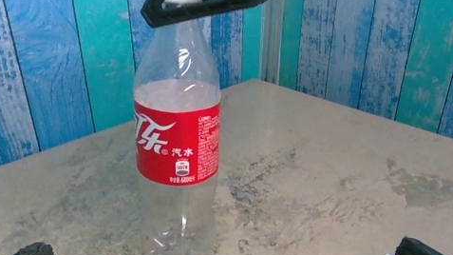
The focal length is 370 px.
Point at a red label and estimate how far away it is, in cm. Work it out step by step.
Pixel: (177, 143)
Edge pixels: (136, 143), (218, 145)
Size in the image = √((218 − 136)² + (145 − 143)²) = 82 px
Actual size ≈ 6.6 cm
Depth = focal length × actual size ÷ size in the image = 370 × 6.6 ÷ 82 = 29.8 cm
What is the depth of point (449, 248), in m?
0.390
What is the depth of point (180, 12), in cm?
24.7
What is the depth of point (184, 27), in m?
0.266
